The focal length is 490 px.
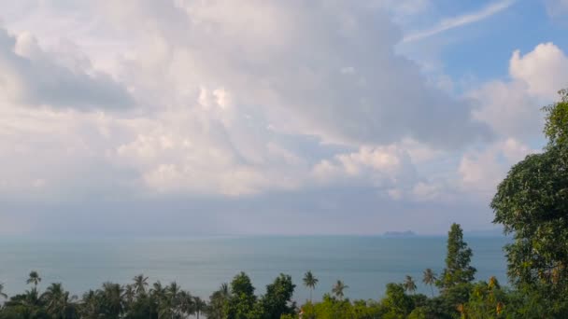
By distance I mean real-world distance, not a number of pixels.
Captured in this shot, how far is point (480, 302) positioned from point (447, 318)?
108 ft

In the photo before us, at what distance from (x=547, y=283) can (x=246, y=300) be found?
29386 millimetres

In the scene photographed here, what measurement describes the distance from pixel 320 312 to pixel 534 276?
1051cm

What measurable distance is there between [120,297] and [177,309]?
306 inches

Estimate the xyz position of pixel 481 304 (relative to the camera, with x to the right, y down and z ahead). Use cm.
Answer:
(816, 600, 2042)

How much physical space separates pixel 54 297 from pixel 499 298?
53.6 meters

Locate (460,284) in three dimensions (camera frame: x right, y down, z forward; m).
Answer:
(19.43, 13.86, 54.53)

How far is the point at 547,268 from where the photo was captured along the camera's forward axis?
15.8 metres

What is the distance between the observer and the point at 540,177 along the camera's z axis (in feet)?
48.5

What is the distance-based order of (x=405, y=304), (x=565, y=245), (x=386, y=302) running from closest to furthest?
(x=565, y=245) < (x=386, y=302) < (x=405, y=304)

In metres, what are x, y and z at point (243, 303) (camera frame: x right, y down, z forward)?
(-3.42, 12.14, 41.59)

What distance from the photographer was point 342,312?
23891 mm

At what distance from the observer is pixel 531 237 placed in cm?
1546

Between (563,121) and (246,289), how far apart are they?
32469 mm

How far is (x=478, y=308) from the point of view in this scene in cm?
2069

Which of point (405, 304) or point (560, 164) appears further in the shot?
point (405, 304)

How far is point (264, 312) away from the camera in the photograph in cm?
4059

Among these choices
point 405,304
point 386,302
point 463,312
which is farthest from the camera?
point 405,304

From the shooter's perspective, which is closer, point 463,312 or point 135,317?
point 463,312

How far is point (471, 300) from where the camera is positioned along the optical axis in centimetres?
2266

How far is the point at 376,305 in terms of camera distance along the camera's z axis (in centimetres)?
3064

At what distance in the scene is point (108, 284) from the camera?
64.8 metres

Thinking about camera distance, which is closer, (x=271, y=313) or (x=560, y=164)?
(x=560, y=164)
